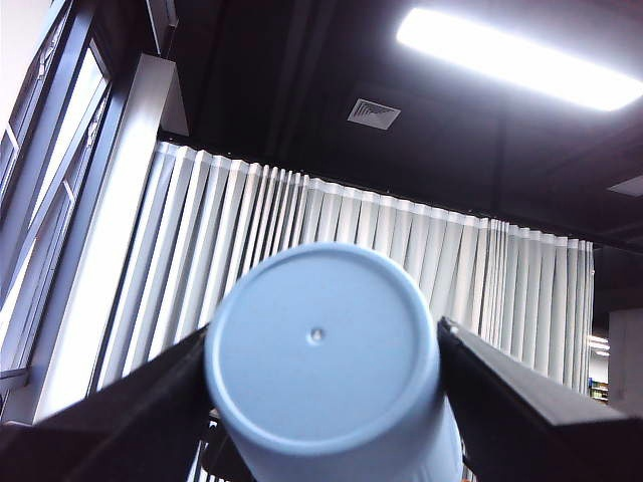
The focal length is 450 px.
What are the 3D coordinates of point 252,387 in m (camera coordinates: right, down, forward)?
(-0.016, 0.031, 0.098)

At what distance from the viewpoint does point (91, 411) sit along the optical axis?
8.3 centimetres

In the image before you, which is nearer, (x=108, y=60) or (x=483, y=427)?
(x=483, y=427)

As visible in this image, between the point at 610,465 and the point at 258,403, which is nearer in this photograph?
the point at 610,465

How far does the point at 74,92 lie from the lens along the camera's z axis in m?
2.50

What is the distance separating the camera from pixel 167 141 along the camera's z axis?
3.19 m

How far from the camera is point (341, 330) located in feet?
0.34

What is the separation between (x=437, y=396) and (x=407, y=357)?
11mm

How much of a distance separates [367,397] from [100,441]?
49mm

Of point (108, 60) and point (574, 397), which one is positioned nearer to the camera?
point (574, 397)

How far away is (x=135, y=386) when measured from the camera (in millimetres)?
92

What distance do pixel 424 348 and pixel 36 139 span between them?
2655 millimetres

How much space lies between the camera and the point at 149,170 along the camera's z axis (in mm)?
3102

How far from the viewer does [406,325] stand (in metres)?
0.10

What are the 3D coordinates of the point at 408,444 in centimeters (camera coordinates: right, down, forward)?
(1.7, 4.2, 9.5)

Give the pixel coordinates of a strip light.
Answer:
(521, 59)

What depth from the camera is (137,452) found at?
0.278 feet

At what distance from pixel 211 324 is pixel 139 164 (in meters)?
3.13
